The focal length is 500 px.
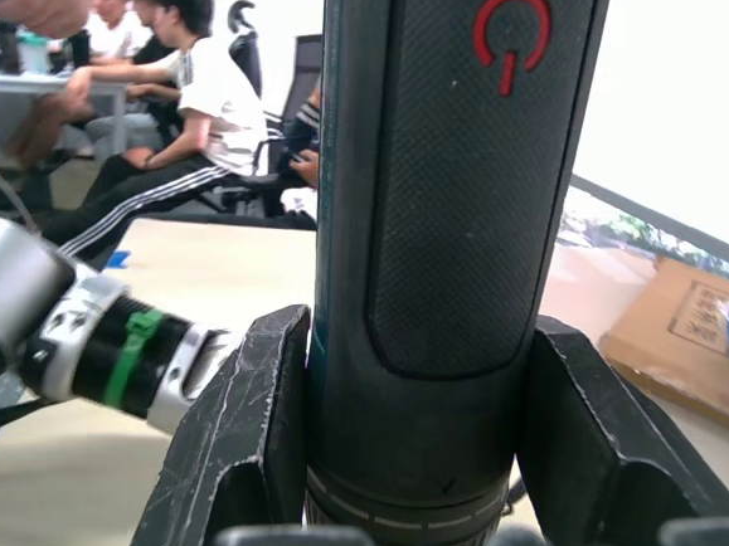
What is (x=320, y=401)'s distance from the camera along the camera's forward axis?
7.7cm

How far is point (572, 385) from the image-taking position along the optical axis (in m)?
0.07

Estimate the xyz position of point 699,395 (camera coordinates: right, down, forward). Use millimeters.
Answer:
(288, 105, 419)

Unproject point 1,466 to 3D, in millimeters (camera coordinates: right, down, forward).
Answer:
(-211, 113, 291)

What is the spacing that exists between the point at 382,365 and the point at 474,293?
1.6 cm

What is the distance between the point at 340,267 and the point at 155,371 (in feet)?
0.70

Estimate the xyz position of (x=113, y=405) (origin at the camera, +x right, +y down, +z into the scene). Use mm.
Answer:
(-126, 67, 251)

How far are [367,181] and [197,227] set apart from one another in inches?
24.93

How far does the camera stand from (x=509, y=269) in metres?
0.07

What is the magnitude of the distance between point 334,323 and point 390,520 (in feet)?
0.11

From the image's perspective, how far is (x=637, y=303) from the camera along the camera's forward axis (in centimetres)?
55.7

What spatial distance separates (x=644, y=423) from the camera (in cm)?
6.1

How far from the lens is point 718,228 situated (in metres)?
0.81

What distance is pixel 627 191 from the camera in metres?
0.99

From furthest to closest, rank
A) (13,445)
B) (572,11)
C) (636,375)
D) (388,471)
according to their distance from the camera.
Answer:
(636,375)
(13,445)
(388,471)
(572,11)

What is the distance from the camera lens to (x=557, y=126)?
0.06 metres

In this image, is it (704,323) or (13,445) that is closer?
(13,445)

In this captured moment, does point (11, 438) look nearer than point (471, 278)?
No

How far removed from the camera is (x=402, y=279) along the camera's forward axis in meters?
0.06

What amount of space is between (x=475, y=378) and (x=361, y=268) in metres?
0.02

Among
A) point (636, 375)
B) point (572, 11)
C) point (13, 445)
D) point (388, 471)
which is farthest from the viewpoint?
point (636, 375)

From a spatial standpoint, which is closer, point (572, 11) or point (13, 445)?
point (572, 11)
